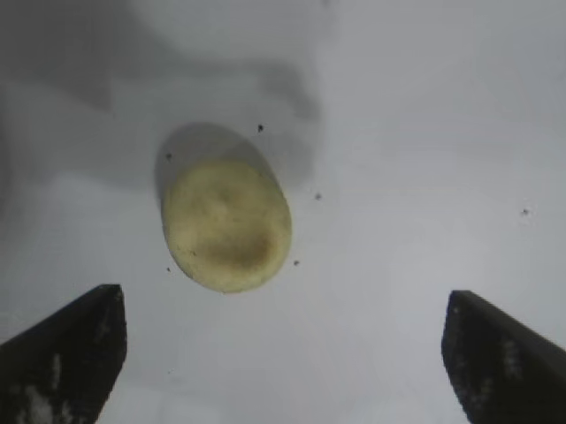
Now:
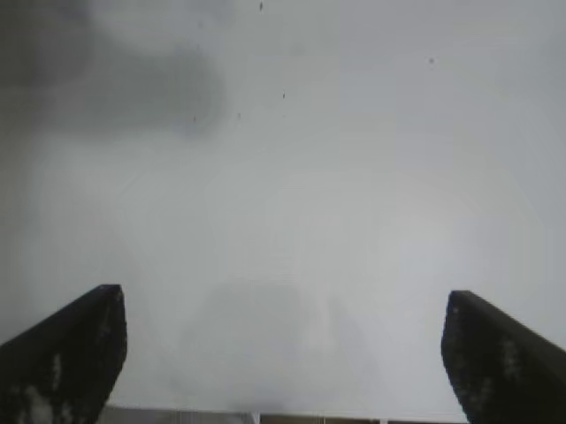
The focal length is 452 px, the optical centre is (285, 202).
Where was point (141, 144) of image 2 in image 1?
hidden
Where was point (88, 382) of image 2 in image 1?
on the gripper
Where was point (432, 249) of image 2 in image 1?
out of view
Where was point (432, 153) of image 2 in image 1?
hidden
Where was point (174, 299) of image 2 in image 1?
out of view
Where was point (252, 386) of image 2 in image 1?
out of view
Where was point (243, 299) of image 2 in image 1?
out of view
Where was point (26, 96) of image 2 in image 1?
out of view
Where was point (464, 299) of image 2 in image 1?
on the gripper
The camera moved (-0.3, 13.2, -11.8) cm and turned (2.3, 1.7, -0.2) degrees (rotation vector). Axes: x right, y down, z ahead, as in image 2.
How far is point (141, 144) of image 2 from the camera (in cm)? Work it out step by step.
Same point in image 1: hidden, so can't triangulate
Depth ≈ 34.3 cm
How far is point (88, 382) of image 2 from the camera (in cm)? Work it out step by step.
Same point in image 1: it moves with the camera, so can't triangulate
Depth ≈ 10.1 cm
